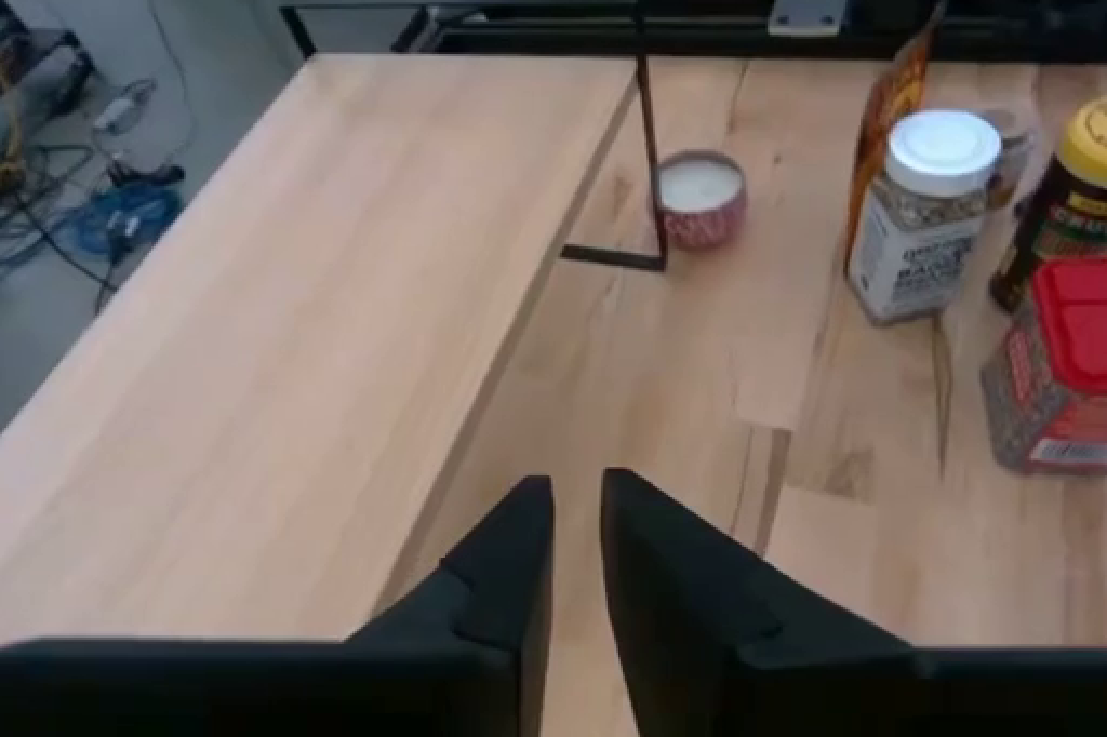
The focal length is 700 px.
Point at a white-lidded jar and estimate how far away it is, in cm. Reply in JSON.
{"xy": [926, 195], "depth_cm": 31.2}
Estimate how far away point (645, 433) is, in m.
0.385
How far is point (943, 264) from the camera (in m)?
0.346
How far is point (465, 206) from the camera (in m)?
0.300
